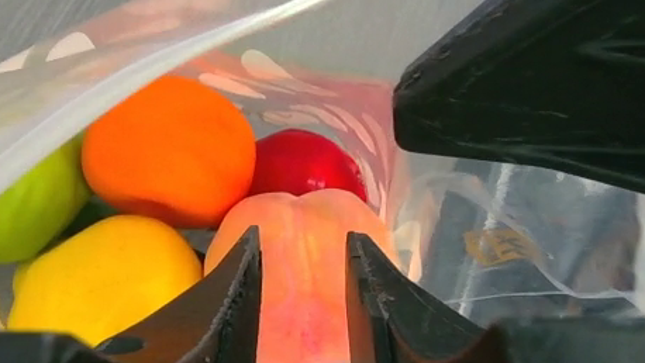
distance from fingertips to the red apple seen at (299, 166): 4.5 inches.
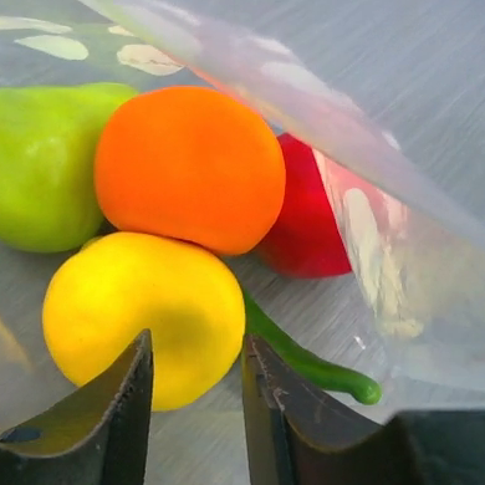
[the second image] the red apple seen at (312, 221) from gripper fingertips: 3.8 inches.
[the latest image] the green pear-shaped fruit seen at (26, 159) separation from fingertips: 4.4 inches.
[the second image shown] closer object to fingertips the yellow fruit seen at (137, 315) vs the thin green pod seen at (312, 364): The yellow fruit.
